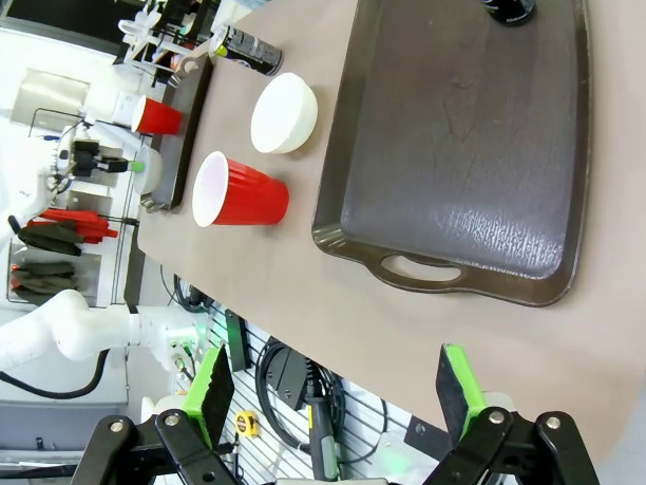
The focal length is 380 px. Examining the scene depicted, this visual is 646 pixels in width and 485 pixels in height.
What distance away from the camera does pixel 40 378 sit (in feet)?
10.97

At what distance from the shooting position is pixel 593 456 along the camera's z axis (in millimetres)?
210

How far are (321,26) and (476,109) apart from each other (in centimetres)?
33.2

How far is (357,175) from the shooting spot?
17.09 inches

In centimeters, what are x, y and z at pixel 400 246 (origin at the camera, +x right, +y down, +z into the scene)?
(7.8, 0.4, 38.0)

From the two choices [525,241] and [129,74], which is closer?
[525,241]

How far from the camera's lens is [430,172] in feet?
1.19

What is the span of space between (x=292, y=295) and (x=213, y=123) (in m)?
0.47

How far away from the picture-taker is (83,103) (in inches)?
116.66

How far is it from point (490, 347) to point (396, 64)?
0.32m

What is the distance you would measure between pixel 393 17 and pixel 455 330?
0.37 meters

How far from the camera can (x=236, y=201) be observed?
18.36 inches

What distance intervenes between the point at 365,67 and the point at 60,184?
0.75 m

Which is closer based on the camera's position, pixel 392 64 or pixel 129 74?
pixel 392 64

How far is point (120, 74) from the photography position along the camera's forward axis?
308.7 centimetres

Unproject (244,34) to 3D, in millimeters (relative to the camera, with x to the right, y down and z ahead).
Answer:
(-126, -333, 545)

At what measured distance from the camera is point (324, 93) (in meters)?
0.51

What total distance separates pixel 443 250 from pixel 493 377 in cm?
12.3

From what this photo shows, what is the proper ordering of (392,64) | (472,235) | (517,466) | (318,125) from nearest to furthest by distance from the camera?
(517,466), (472,235), (392,64), (318,125)

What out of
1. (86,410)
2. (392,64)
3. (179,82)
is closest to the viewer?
(392,64)

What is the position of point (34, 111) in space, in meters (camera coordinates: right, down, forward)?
(-2.659, -1.215, 2.674)

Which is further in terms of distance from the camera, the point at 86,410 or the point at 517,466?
the point at 86,410

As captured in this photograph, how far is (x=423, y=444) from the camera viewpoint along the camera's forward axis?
0.47 meters
